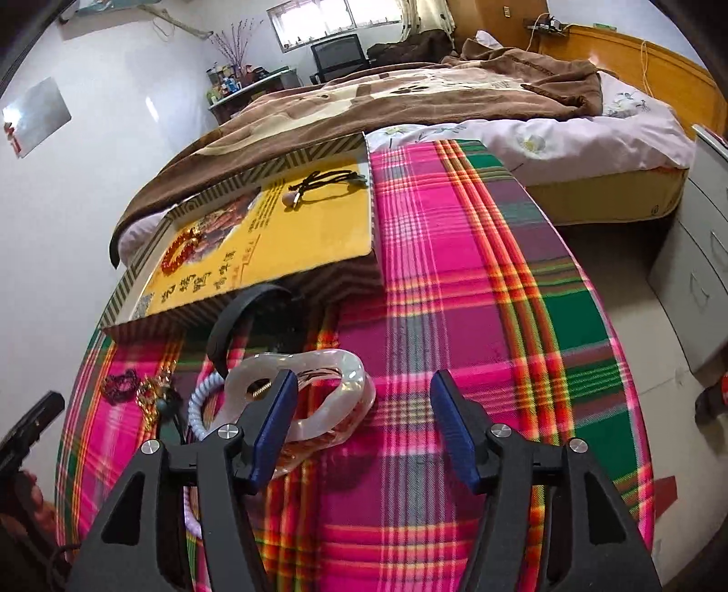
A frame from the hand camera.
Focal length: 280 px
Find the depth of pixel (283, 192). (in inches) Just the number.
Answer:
12.2
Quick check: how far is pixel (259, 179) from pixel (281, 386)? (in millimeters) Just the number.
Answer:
325
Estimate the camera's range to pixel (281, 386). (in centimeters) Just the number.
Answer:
10.2
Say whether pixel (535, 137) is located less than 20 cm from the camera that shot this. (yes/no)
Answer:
no
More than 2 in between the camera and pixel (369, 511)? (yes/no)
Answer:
yes
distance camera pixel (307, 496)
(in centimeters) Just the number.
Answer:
11.4
